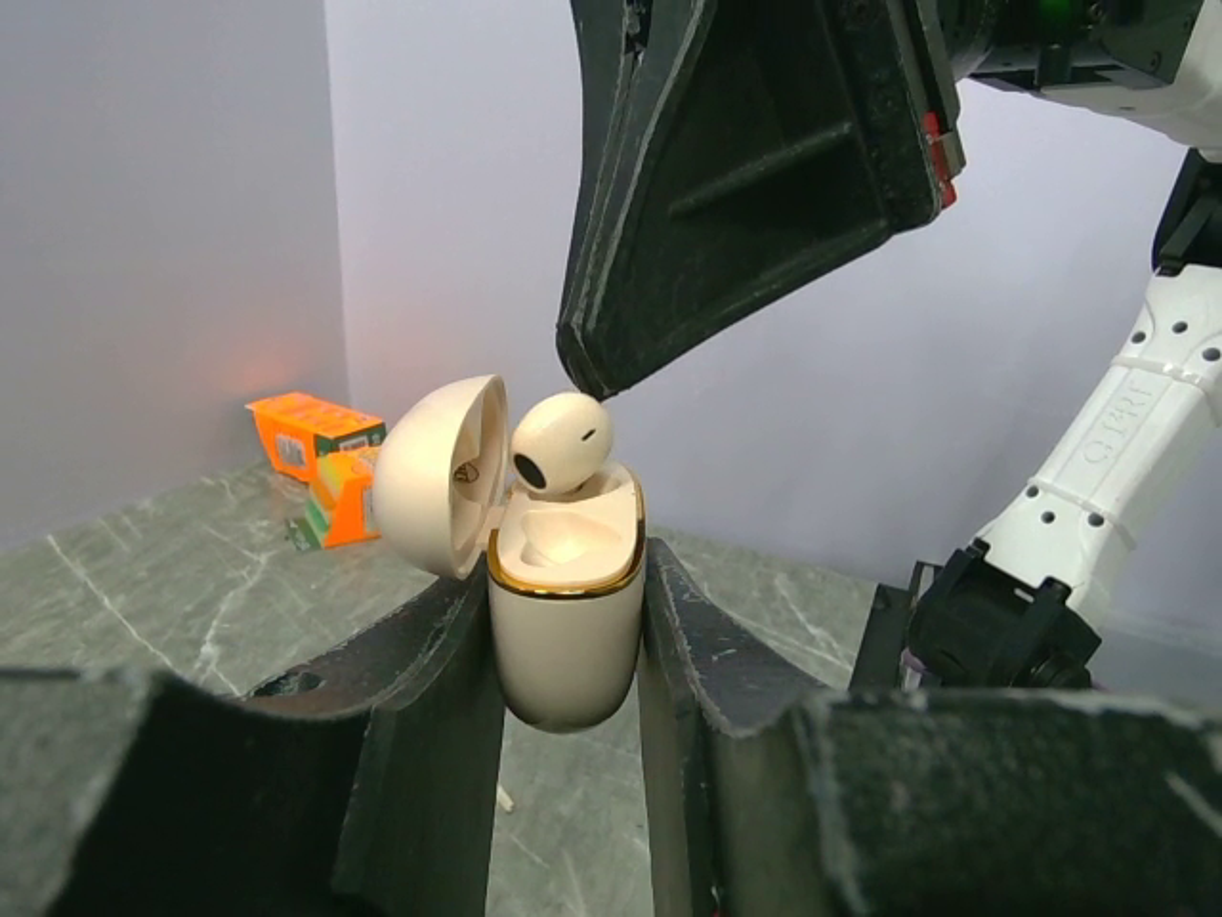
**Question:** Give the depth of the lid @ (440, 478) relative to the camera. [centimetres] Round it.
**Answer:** About 10 centimetres.

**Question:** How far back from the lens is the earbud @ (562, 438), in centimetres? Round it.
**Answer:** Roughly 12 centimetres from the viewpoint.

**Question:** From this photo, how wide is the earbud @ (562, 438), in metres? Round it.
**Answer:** About 0.02 metres across.

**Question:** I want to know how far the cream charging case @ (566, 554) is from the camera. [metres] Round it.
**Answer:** It's roughly 0.11 metres from the lens.

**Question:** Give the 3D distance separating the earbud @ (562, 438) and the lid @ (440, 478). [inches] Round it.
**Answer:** Around 1 inch, point to point.

